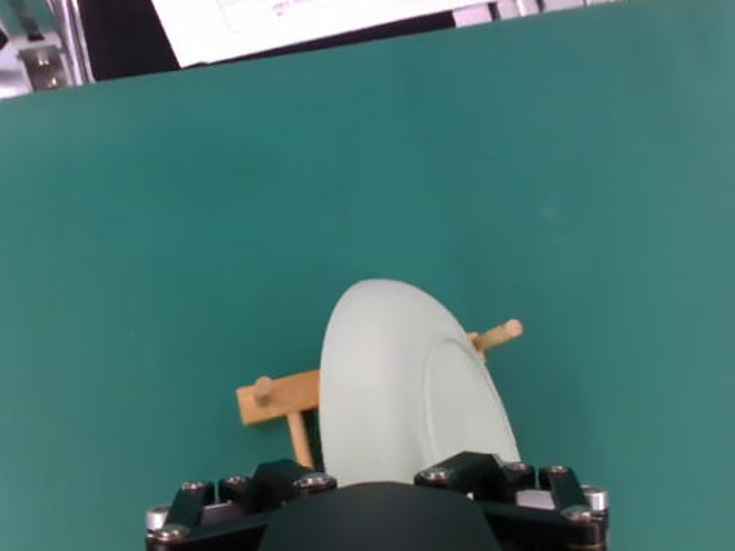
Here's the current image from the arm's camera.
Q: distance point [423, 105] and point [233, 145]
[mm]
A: I'd say 137 mm.
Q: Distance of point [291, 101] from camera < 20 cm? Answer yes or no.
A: No
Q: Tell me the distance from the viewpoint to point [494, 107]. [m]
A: The camera is 0.506 m from point [494, 107].
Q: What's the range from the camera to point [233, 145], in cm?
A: Approximately 46.8 cm.
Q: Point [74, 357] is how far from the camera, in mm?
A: 419 mm.
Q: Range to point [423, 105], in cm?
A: Approximately 49.8 cm.
